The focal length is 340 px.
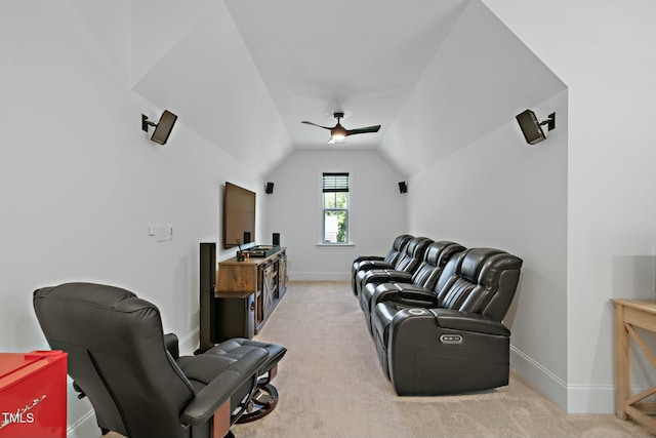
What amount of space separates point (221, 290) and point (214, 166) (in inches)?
58.0

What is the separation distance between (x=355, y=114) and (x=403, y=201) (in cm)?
306

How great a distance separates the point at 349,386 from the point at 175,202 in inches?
85.7

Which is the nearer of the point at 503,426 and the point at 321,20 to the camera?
the point at 503,426

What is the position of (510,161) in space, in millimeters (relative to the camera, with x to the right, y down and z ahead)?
(1635, -513, 3066)

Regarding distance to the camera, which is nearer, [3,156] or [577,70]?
[3,156]

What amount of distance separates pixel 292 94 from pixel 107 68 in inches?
98.2

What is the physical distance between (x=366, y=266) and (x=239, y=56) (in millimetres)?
3457

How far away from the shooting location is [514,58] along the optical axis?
2.45 m

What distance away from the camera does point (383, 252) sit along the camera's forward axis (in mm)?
7676

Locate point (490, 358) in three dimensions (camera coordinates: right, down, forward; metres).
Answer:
(1.18, 1.01, 2.48)

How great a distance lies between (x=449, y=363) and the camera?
246 cm

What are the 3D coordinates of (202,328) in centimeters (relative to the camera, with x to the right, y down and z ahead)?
(-124, 109, 340)

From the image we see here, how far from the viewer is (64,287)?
51.4 inches

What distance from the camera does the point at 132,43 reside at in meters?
2.30

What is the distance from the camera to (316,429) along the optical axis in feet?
6.91

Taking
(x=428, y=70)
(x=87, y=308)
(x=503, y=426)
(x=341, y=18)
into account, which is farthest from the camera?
(x=428, y=70)

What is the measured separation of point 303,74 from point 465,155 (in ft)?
6.97

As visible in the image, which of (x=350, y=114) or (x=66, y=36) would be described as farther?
(x=350, y=114)

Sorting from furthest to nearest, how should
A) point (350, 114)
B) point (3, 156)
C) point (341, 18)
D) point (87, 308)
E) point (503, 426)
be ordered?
point (350, 114)
point (341, 18)
point (503, 426)
point (3, 156)
point (87, 308)

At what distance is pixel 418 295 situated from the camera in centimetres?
336

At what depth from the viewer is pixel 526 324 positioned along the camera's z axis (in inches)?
110

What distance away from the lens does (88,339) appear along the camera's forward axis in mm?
1252
